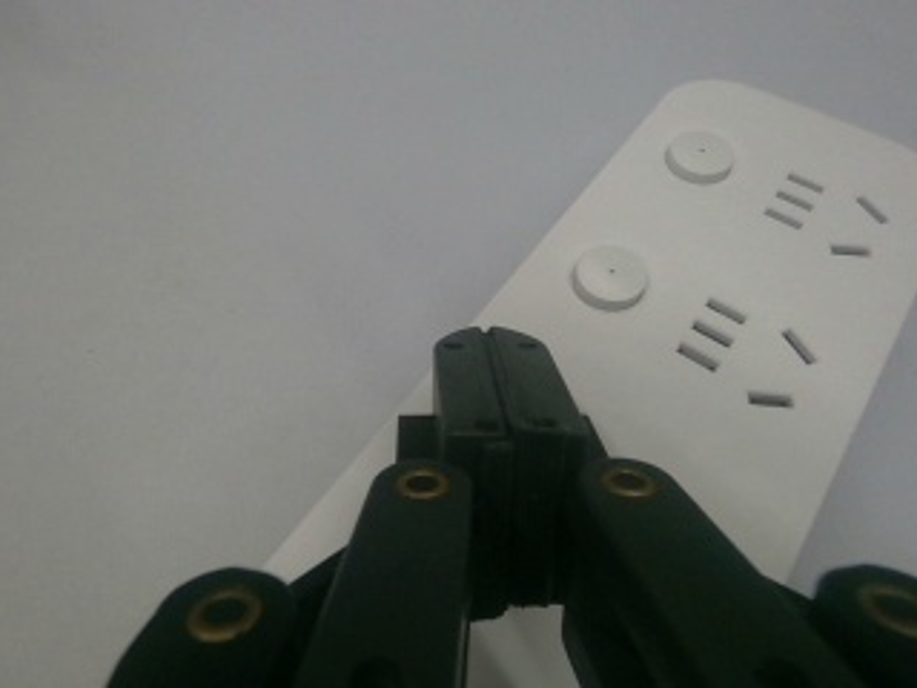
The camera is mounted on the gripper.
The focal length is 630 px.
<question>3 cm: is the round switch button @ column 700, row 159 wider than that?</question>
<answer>No.</answer>
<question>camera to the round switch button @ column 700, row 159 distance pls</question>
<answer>About 14 cm.</answer>
